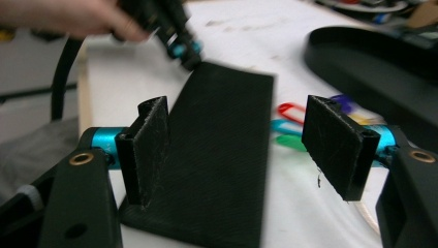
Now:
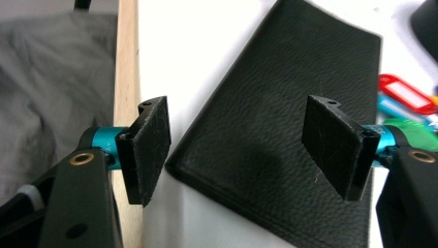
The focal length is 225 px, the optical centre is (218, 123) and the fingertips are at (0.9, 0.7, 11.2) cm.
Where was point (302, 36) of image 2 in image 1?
[212, 93]
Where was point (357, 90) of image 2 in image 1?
[255, 123]
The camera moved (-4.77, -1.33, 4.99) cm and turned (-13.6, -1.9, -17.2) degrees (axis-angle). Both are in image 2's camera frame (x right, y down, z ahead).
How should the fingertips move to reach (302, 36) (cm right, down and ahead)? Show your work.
Match in image 1: (212, 93)
Lens distortion: small
With the camera's turn undone = (212, 93) rotated by (13.6, 1.9, 17.2) degrees = (237, 37)
Shift in x = 237 - 302 = -65 px
Pixels from centre = 237 - 218 = 19 px
Depth = (focal length * move right - pixels from centre * move ahead) / shift = (225 * (-4.77) - 19 * 4.99) / (-65) = (-1073.25 - 94.81) / (-65) = -1168.06 / (-65) = 18.0 cm
Right of the camera = (x - centre x) * depth / focal length = (302 - 218) * 18.0 / 225 = 6.7 cm
Down from the camera = (y - centre y) * depth / focal length = (36 - 123) * 18.0 / 225 = -7.0 cm
Offset = (right, down, depth) - fingertips = (6.7, -7.0, 18.0) - (0.9, 0.7, 11.2) = (5.8, -7.7, 6.8) cm
Would closing now pinch that exact spot? no
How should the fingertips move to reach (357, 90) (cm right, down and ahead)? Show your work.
Match in image 1: (255, 123)
Lens distortion: small
With the camera's turn undone = (255, 123) rotated by (13.6, 1.9, 17.2) degrees = (270, 82)
Shift in x = 270 - 357 = -87 px
Pixels from centre = 270 - 218 = 52 px
Depth = (focal length * move right - pixels from centre * move ahead) / shift = (225 * (-4.77) - 52 * 4.99) / (-87) = (-1073.25 - 259.48) / (-87) = -1332.73 / (-87) = 15.3 cm
Right of the camera = (x - centre x) * depth / focal length = (357 - 218) * 15.3 / 225 = 9.5 cm
Down from the camera = (y - centre y) * depth / focal length = (90 - 123) * 15.3 / 225 = -2.2 cm
Offset = (right, down, depth) - fingertips = (9.5, -2.2, 15.3) - (0.9, 0.7, 11.2) = (8.6, -2.9, 4.1) cm
Would closing now pinch that exact spot? no
